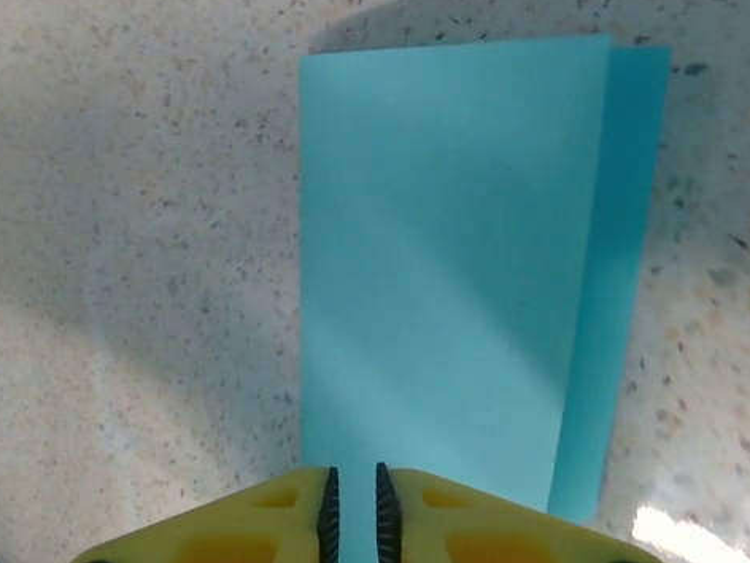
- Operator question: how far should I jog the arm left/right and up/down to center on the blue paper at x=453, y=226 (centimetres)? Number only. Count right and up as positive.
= [+2, +2]
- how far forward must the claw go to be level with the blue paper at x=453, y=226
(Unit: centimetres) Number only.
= 7
